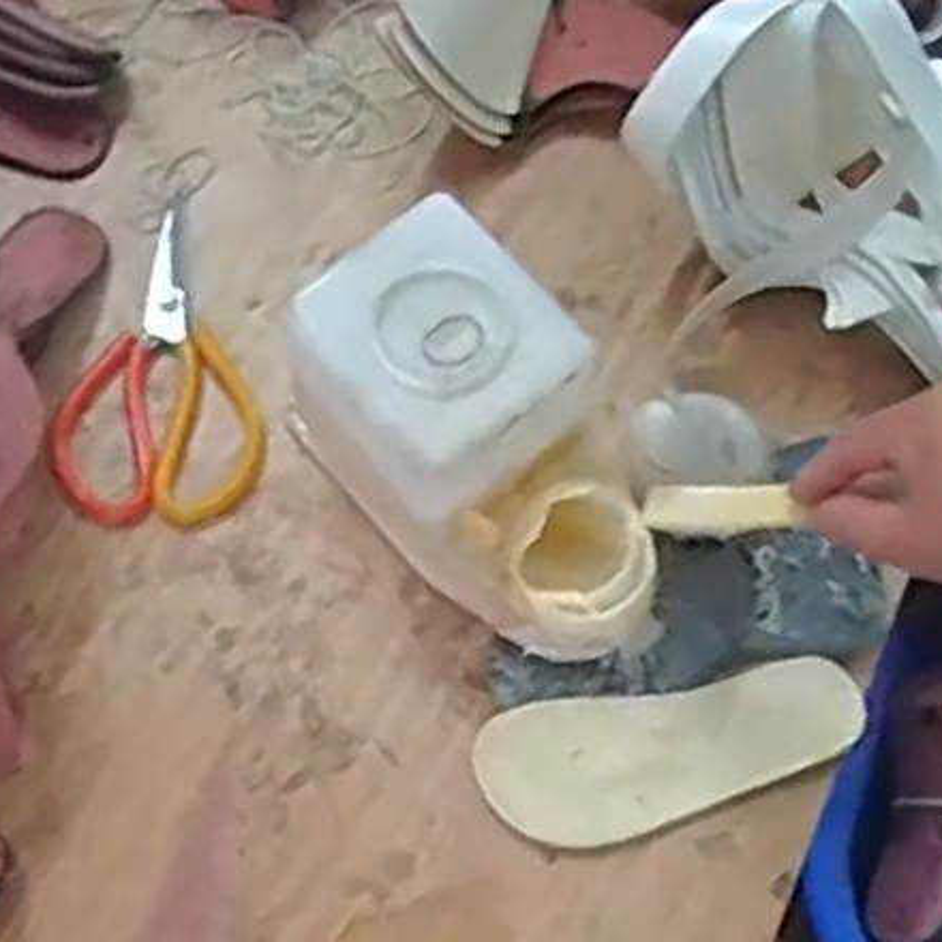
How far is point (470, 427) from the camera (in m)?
0.587
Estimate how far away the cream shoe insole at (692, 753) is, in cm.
64.0
